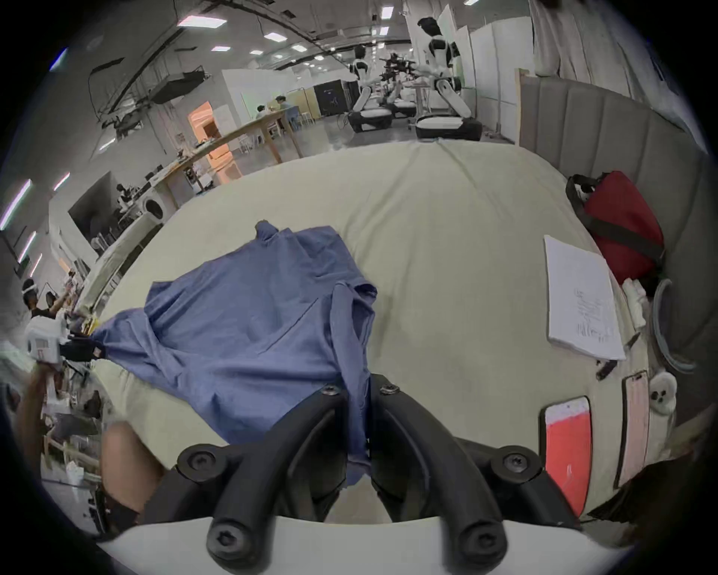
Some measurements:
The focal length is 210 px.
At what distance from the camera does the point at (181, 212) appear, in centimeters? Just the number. 96.5
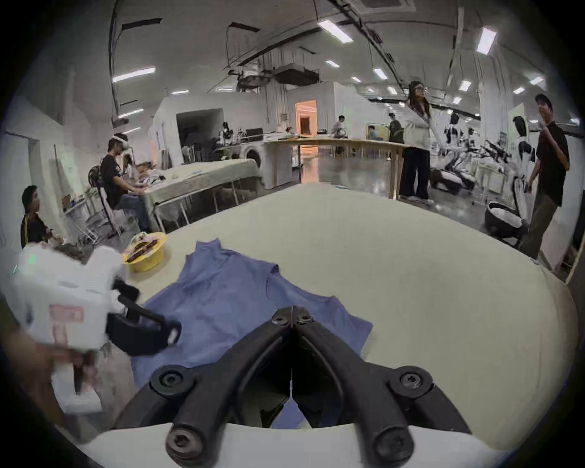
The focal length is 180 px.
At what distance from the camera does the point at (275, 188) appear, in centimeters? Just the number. 260.6
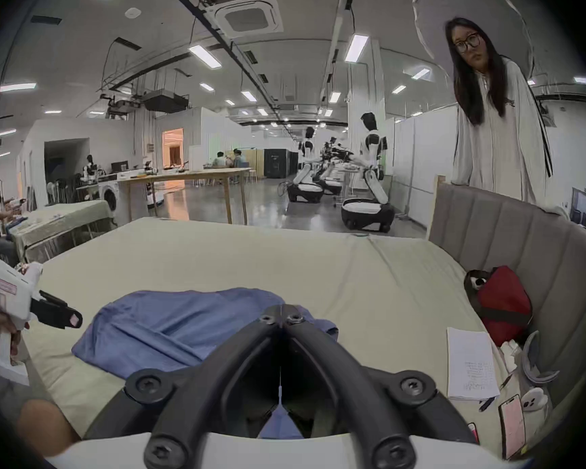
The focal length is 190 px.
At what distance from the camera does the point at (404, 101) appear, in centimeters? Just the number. 576.9
